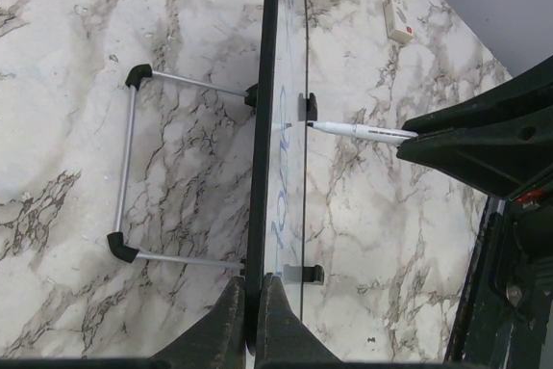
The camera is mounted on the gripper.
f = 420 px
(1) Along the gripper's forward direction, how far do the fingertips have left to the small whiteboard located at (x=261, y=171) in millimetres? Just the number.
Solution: 25
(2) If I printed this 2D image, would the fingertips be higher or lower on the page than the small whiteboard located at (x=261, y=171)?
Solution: lower
